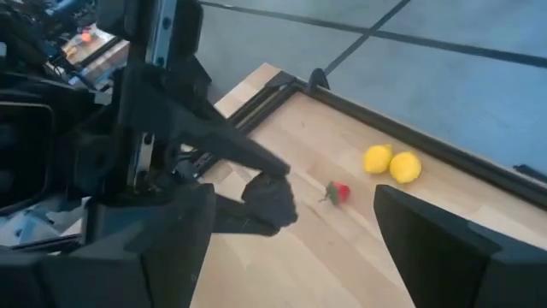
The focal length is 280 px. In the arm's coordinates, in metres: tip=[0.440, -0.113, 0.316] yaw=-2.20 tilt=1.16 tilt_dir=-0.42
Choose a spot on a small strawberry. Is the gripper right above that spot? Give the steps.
Small strawberry: at (338, 192)
Spot straight below the gripper: below the image
Offset right in the image ≈ -0.031 m
Offset up in the image ≈ 0.201 m
Image right, in the arm's axes = (cos(yaw), sin(yaw)) = (cos(-2.20), sin(-2.20)) = (-0.589, -0.808)
Image up, in the arm's axes = (-sin(yaw), cos(yaw)) = (0.808, -0.589)
Move = offset right * image right + offset up * image up = -0.031 * (-0.589, -0.808) + 0.201 * (0.808, -0.589) = (0.181, -0.093) m
Goal = tip + move = (0.440, -0.113) + (0.181, -0.093) = (0.621, -0.206) m
Length of the move = sqrt(0.181^2 + (-0.093)^2) = 0.203 m
Lined up (within 0.02 m)? 0.203 >= 0.02, so no
